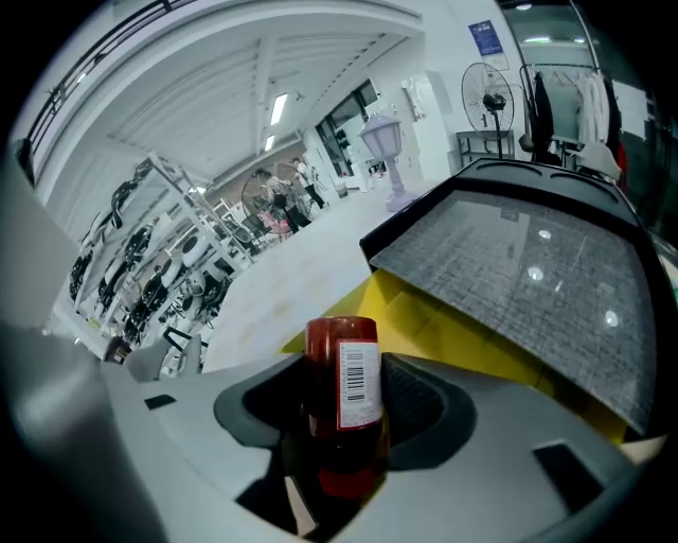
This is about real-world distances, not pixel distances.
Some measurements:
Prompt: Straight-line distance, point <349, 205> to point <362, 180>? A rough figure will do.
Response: Somewhere around 464 centimetres.

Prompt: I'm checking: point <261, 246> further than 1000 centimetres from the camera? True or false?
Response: false

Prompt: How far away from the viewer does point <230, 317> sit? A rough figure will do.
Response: 29 centimetres.

